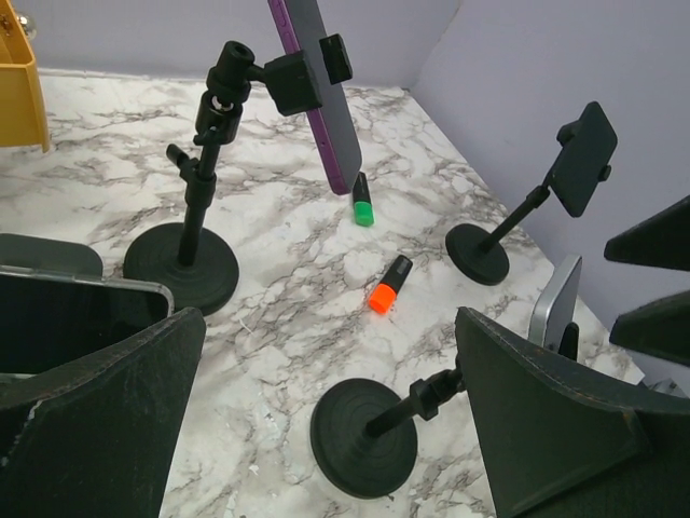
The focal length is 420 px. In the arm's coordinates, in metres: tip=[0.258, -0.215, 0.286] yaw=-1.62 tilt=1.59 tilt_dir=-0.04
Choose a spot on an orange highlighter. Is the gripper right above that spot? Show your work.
Orange highlighter: pixel (384, 296)
Where the gripper would land: (204, 490)
Gap right in the picture ≈ 0.164 m
Gap up in the picture ≈ 0.226 m
Picture right, in the arm's axes = (cos(yaw), sin(yaw)) = (cos(-1.62), sin(-1.62)) = (-0.049, -0.999)
Picture up, in the arm's axes = (-sin(yaw), cos(yaw)) = (0.999, -0.049)
Move = gap right × picture right + gap up × picture up = 0.164 × (-0.049, -0.999) + 0.226 × (0.999, -0.049) = (0.218, -0.175) m
Target = tip + move = (0.258, -0.215) + (0.218, -0.175) = (0.476, -0.390) m
Distance to move = √(0.218² + (-0.175)²) = 0.280 m
Lined up (within 0.02 m)? 0.280 ≥ 0.02, so no
